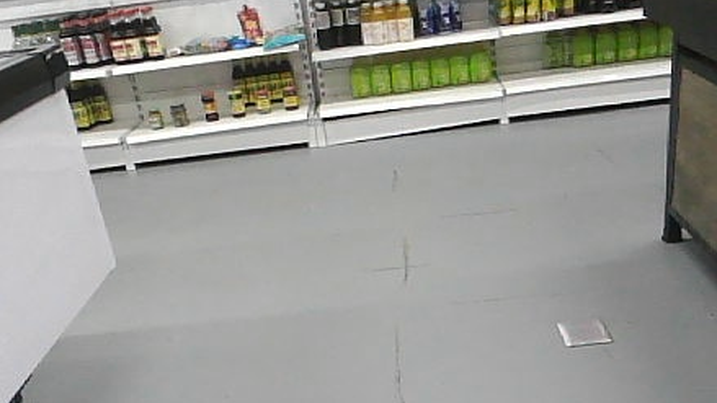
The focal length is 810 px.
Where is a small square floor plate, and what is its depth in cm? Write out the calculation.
Pixel: (587, 332)
Edge pixels: (561, 335), (607, 330)
Size in pixels = √((607 - 561)² + (335 - 330)²) = 46 px
True size ≈ 11.3 cm
Distance = focal length × true size / size in pixels = 810 × 11.3 / 46 = 199.0 cm
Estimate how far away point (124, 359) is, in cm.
219.2
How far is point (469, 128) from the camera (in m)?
3.90
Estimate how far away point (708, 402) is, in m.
1.70
